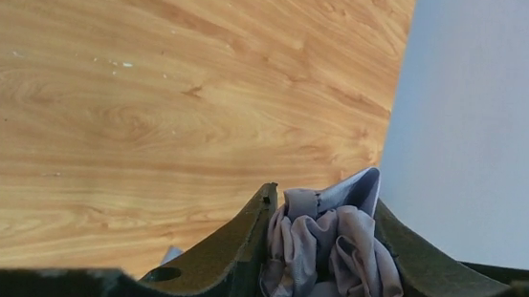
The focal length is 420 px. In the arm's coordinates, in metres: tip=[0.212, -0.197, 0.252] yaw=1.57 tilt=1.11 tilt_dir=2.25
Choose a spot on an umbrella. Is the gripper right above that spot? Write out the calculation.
Umbrella: pixel (330, 259)
Spot straight below the gripper: (7, 109)
Offset right in the picture ≈ -0.041 m (as if seen from straight overhead; perspective puts the point's pixel right of the landing spot)
Offset up in the picture ≈ 0.004 m
Picture right, in the arm's axes = (cos(yaw), sin(yaw)) = (cos(1.57), sin(1.57)) = (0.001, 1.000)
Picture up, in the arm's axes = (-sin(yaw), cos(yaw)) = (-1.000, 0.001)
Move = offset right · picture right + offset up · picture up = -0.041 · (0.001, 1.000) + 0.004 · (-1.000, 0.001) = (-0.004, -0.041) m
New position = tip + move = (0.212, -0.197) + (-0.004, -0.041) = (0.208, -0.238) m
Distance to move = √((-0.004)² + (-0.041)²) = 0.041 m
Lined up (within 0.02 m)? 0.041 ≥ 0.02, so no
